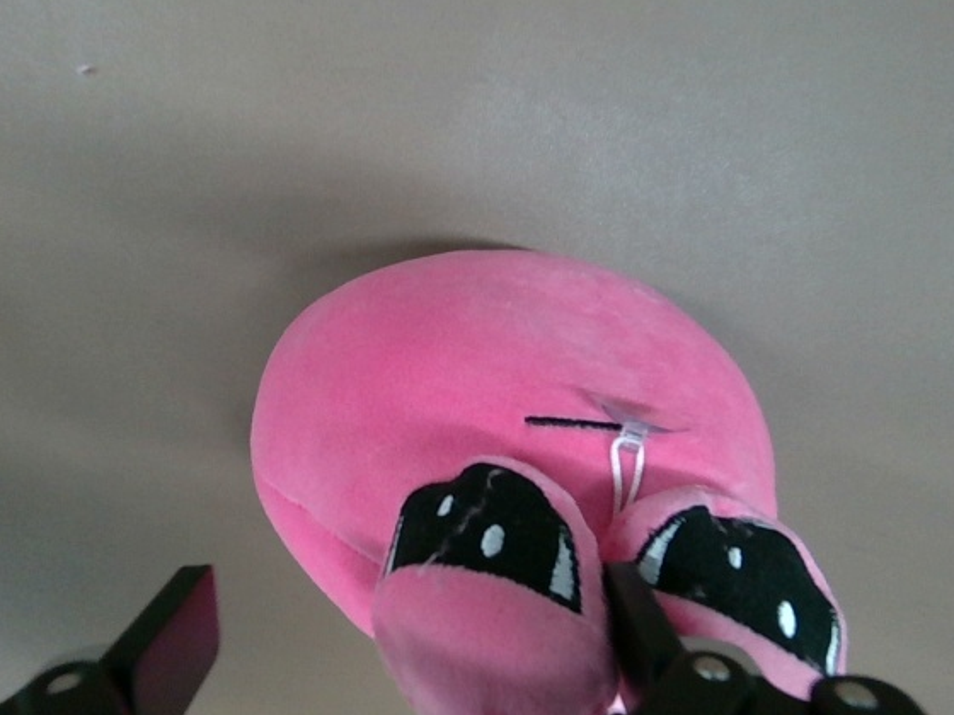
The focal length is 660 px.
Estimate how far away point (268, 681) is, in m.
0.338
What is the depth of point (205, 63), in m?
0.266
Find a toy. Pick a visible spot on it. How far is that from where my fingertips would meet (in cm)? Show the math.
Where the fingertips would meet: pixel (410, 576), depth ≈ 16.4 cm
Toy: pixel (486, 426), depth ≈ 19.0 cm
Ahead = object depth - fingertip depth = 19.0 - 16.4 = 2.6 cm
Right of the fingertips ≈ 2.0 cm
Down from the fingertips ≈ -3.4 cm
Total distance = √(ahead² + right² + down²) = √(2.6² + 2.0² + (-3.4)²) = 4.7 cm
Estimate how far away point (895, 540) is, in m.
0.306
